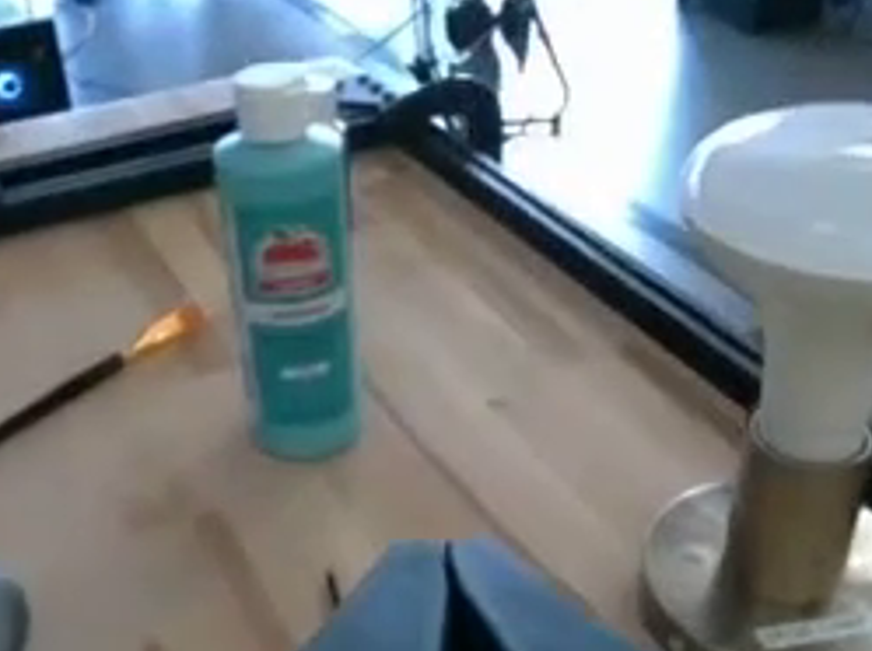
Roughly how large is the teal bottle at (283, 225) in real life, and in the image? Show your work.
Real size ≈ 16.3 cm
Opposite edges: (276, 63), (295, 459)
Size in pixels = sqrt((295 - 276)^2 + (459 - 63)^2) = 396 px
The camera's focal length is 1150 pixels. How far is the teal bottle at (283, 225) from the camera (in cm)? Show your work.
Depth = focal length * real size / size in pixels = 1150 * 16.3 / 396 = 47.3 cm
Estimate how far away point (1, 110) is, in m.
2.247
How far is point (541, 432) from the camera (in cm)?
49.9
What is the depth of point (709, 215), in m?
0.311
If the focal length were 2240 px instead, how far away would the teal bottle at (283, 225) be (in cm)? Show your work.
Depth = focal length * real size / size in pixels = 2240 * 16.3 / 396 = 92.2 cm
